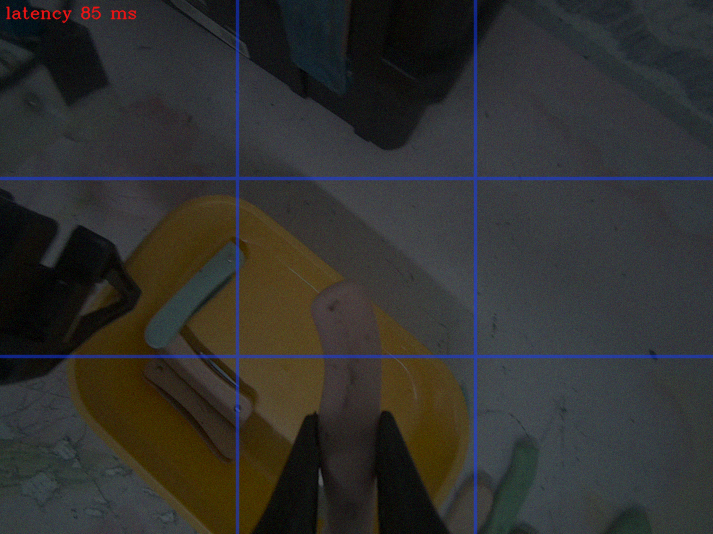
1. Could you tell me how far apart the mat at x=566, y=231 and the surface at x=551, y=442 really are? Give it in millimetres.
About 170 mm
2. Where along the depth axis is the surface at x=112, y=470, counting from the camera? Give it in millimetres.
About 234 mm
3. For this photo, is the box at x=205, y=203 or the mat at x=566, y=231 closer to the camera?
The box
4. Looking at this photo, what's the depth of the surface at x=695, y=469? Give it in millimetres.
About 265 mm
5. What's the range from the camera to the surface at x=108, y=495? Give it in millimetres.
About 232 mm
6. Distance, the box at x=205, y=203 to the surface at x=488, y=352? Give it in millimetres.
About 249 mm
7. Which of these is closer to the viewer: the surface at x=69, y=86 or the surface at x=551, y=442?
The surface at x=69, y=86
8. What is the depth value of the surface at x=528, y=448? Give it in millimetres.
About 249 mm
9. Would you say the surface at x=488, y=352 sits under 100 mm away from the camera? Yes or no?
No
